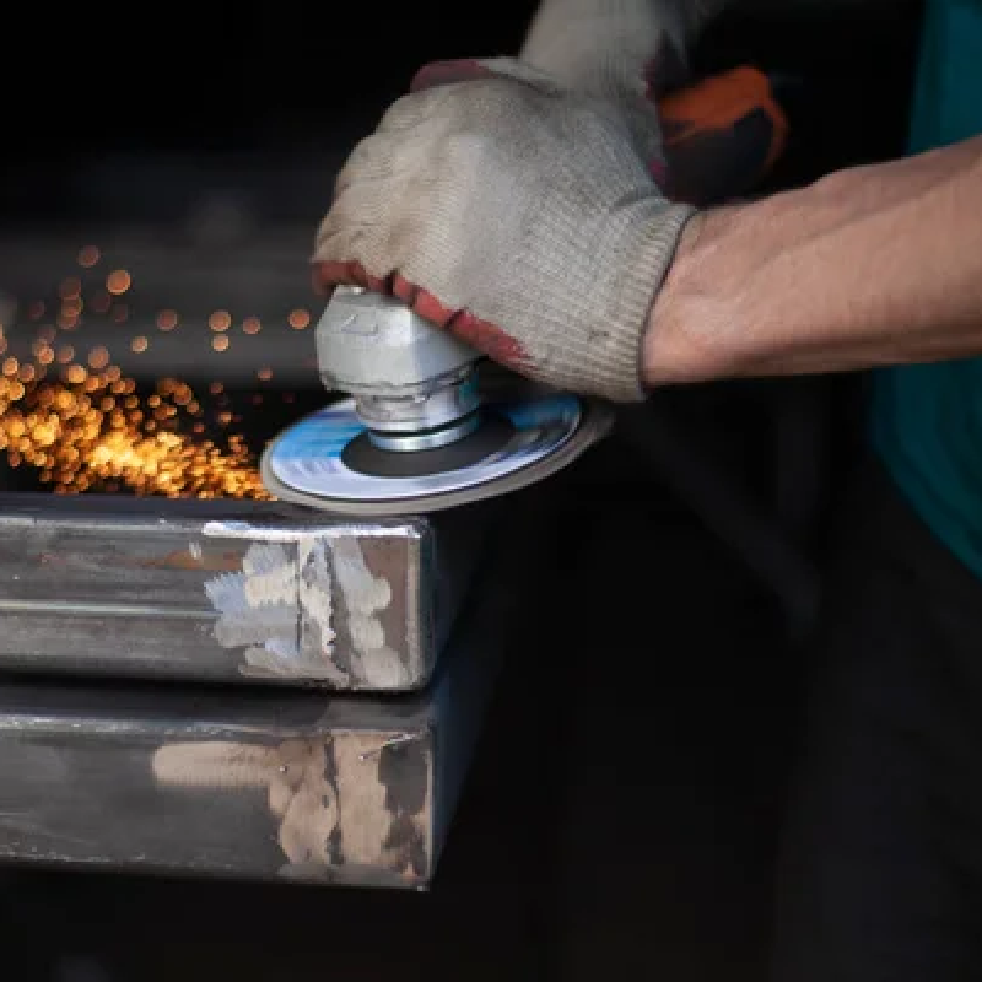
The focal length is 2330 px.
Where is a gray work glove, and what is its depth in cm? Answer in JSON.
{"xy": [514, 217], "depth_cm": 84.1}
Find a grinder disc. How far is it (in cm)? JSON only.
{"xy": [421, 475], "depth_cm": 87.3}
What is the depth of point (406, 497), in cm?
85.2
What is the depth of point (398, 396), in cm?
87.3
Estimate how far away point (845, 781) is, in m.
0.99
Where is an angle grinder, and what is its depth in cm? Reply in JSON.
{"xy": [438, 376], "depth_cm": 87.1}
